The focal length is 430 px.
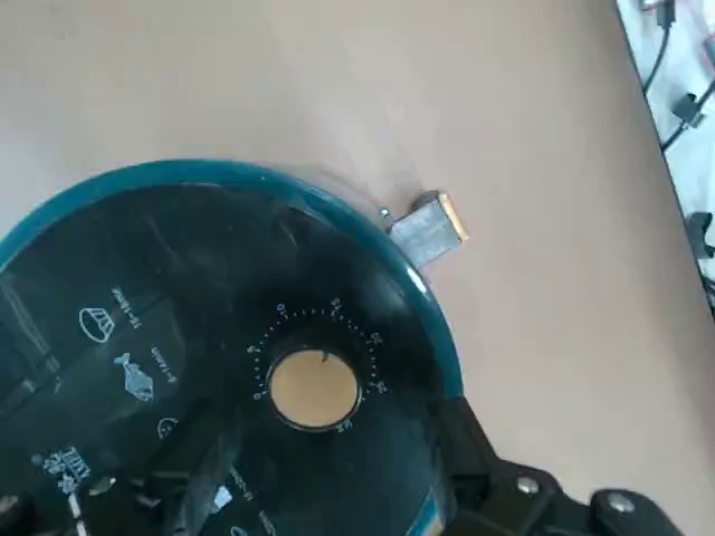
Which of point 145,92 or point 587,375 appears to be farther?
point 587,375

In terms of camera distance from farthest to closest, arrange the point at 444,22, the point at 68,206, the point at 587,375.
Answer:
the point at 587,375
the point at 444,22
the point at 68,206

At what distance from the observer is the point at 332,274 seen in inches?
6.39

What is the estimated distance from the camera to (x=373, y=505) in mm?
181

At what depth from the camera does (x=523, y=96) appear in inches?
15.97

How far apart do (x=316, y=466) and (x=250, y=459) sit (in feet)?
0.089

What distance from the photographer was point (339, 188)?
419 millimetres

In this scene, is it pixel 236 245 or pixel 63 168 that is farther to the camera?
pixel 63 168

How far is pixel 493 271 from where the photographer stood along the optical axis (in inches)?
17.09

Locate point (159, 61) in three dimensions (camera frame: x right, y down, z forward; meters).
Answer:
(-0.187, -0.195, 0.397)

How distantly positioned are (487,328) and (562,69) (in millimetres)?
259

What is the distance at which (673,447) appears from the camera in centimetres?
47.0

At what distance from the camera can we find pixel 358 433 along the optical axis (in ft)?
0.572

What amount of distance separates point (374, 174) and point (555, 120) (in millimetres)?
180

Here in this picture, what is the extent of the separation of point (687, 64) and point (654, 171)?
0.100 meters

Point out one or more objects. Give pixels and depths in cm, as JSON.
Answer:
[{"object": "knob", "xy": [316, 389], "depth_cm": 14.8}]

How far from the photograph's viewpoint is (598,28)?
39.7 centimetres

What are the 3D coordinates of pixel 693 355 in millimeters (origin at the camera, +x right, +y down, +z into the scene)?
(351, 88, 453)
